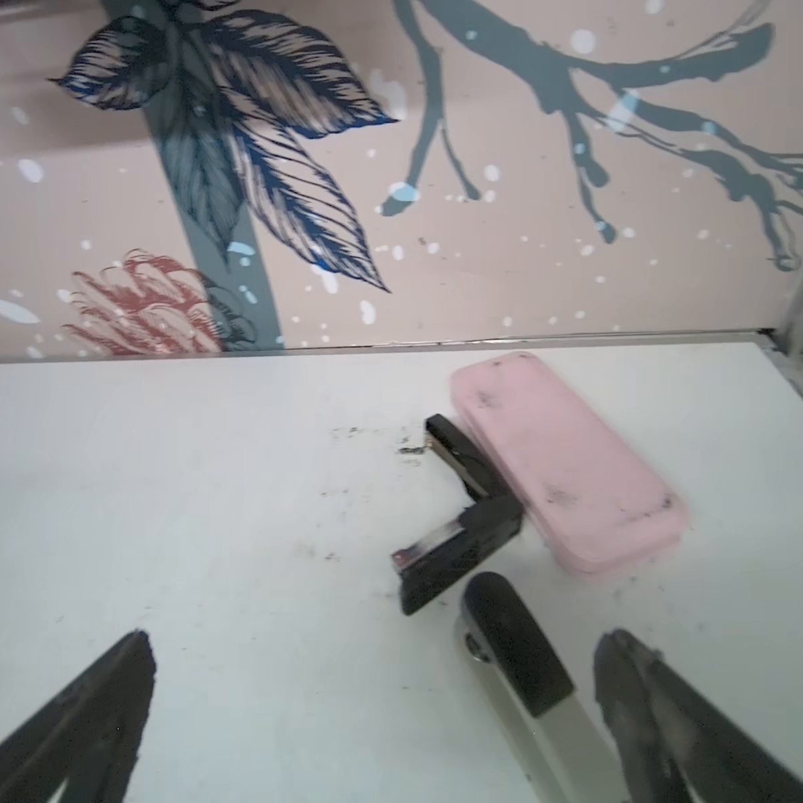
Query: Tell me how much farther the gripper must advance to line up with the pink case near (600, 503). Answer in m.
Result: 0.175 meters
Query: With respect to the gripper, is the pink case located on the left or on the right?
Result: Right
